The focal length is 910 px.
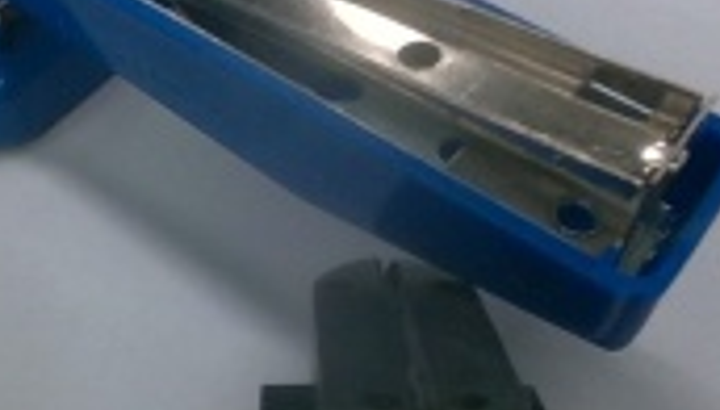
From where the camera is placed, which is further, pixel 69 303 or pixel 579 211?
pixel 69 303

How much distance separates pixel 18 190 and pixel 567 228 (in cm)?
7.6

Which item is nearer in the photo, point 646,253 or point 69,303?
point 646,253

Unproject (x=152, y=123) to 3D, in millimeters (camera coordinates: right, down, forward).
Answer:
(-30, -12, 132)

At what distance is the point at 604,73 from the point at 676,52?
0.216 ft

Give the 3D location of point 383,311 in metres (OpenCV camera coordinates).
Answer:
(0.002, 0.010, 0.089)

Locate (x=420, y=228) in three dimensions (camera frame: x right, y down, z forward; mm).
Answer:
(6, 2, 93)

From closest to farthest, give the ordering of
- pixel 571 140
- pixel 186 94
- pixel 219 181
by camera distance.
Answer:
pixel 571 140
pixel 186 94
pixel 219 181

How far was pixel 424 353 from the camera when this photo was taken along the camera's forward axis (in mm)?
81

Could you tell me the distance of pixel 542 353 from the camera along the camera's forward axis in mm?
116

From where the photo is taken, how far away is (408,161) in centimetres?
9.0

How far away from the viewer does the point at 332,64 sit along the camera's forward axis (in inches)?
3.74

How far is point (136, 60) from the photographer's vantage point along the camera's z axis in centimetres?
10.8

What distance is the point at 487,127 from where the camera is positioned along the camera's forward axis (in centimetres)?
8.8

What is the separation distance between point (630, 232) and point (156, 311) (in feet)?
0.20

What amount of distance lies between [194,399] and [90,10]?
1.88 inches

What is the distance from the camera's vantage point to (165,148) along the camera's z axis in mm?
130

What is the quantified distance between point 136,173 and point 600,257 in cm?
6.9

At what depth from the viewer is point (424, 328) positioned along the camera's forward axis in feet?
0.28

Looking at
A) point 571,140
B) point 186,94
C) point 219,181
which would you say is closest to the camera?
point 571,140

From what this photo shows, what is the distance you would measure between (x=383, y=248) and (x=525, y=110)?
0.04 m

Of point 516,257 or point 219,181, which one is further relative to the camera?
point 219,181

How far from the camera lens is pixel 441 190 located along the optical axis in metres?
0.09
